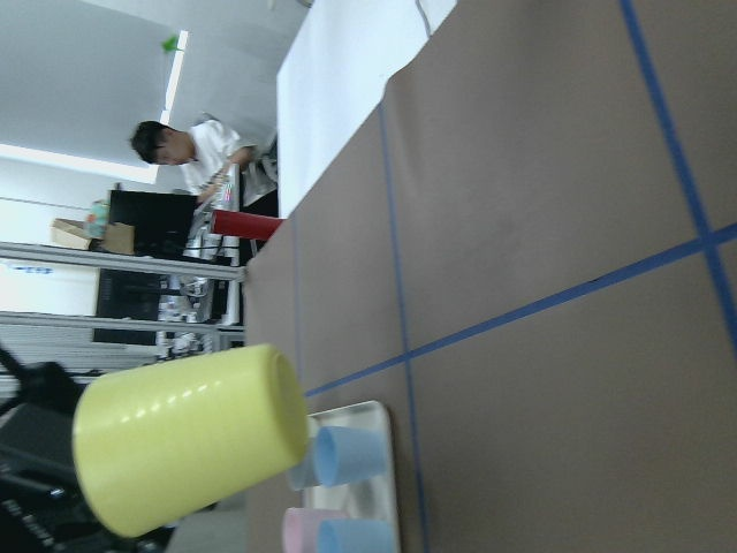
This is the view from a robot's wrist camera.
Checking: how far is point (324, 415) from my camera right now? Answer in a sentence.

I'd estimate 900mm.

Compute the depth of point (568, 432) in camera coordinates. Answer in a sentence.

I'd estimate 450mm.

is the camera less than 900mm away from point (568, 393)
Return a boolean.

true

